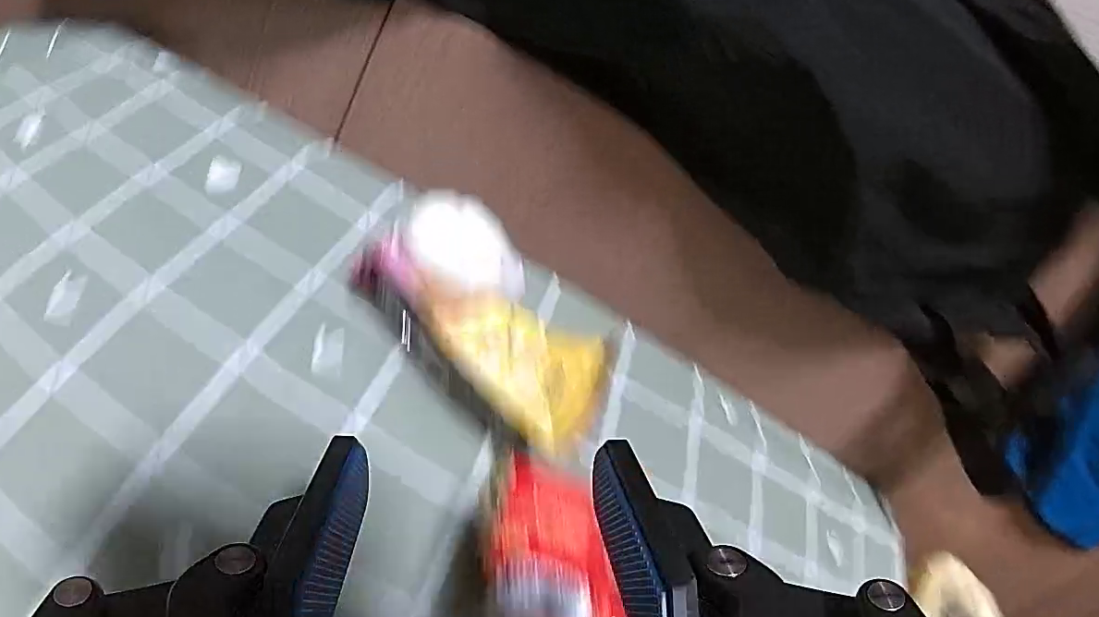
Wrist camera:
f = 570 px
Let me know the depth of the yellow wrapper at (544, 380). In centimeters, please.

Roughly 20.0cm.

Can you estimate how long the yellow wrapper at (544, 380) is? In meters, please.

About 0.065m.

